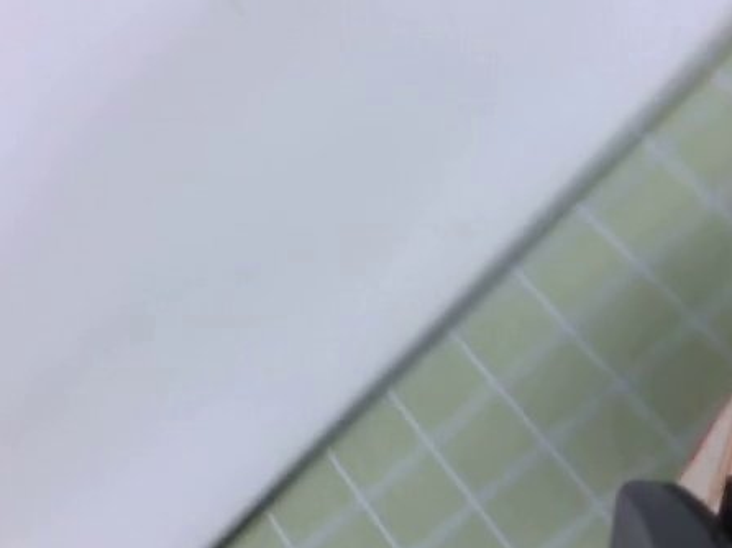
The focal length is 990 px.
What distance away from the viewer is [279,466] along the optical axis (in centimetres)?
56.4

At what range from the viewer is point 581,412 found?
1.758ft

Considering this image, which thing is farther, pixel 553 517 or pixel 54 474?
pixel 553 517

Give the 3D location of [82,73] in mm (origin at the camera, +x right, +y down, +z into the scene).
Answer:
(-88, -63, 308)

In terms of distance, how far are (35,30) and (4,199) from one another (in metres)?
0.061

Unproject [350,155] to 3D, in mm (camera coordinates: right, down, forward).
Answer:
(-7, -50, 417)

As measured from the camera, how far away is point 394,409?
0.571 m

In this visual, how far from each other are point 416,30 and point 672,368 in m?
0.243

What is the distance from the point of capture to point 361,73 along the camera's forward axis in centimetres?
38.9

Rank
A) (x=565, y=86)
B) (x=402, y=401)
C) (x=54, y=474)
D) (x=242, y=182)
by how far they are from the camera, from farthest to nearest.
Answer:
1. (x=402, y=401)
2. (x=565, y=86)
3. (x=54, y=474)
4. (x=242, y=182)

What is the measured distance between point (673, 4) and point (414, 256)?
0.178 meters

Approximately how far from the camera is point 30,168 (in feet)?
1.044

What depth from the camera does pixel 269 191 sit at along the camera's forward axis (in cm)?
39.9

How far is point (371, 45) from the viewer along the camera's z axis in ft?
1.258

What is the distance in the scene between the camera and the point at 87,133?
0.324 meters

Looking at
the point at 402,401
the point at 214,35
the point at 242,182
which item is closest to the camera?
the point at 214,35

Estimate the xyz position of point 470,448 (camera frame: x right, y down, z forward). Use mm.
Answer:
(57, 97, 549)

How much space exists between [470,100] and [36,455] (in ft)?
0.799

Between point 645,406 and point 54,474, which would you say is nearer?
point 54,474

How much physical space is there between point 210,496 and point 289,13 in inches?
11.43

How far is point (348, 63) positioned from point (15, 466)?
217 mm

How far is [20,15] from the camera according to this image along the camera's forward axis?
28.1 cm

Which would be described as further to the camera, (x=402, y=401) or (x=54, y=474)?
(x=402, y=401)
